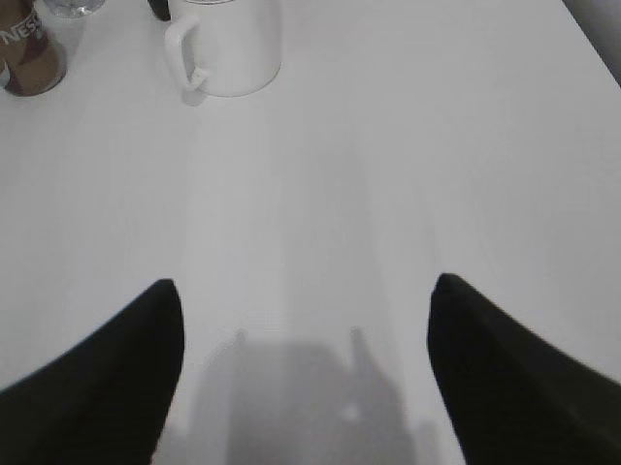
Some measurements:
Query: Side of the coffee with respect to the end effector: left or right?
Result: I'm going with left.
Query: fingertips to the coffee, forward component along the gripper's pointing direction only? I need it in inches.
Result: Close to 12.0in.
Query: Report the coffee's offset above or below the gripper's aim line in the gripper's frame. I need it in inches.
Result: Go 0.9in up.
